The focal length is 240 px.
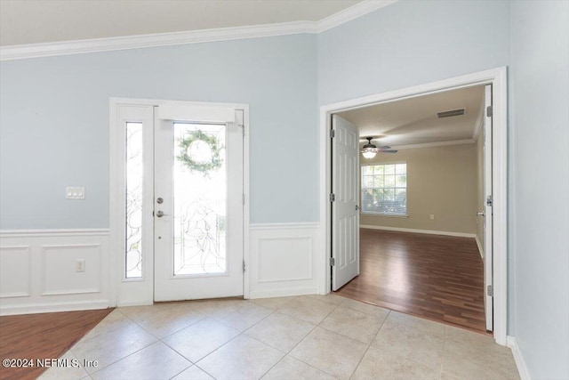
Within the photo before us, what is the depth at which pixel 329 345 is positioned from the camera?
1.86 m

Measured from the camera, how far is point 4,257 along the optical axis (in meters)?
2.41

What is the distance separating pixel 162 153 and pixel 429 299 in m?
3.29

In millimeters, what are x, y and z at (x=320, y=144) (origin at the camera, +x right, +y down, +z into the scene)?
(409, -515, 2770)

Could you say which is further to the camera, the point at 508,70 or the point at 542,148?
the point at 508,70

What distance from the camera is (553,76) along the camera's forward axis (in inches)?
44.1

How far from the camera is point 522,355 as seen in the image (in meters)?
1.59

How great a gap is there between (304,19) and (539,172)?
2.49 metres

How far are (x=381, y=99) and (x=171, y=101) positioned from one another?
2164 millimetres

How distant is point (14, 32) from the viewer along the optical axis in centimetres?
232

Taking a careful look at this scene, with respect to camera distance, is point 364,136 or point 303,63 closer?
point 303,63

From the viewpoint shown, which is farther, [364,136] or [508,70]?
[364,136]

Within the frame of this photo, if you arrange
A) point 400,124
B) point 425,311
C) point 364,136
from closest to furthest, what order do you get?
point 425,311 < point 400,124 < point 364,136

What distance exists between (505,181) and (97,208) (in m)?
3.65

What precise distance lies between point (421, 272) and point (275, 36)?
3.71m

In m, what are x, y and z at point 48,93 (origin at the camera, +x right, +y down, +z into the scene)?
(-2.42, -0.98, 2.49)

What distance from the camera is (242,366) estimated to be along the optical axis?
1.64 metres

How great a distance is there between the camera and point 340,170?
117 inches

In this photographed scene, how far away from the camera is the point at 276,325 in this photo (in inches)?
84.1

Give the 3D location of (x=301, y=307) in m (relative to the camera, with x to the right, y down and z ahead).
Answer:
(0.18, 1.19, 2.47)

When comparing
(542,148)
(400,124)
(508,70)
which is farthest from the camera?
(400,124)

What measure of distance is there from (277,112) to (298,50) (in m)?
0.75

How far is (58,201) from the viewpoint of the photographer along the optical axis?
2475 mm
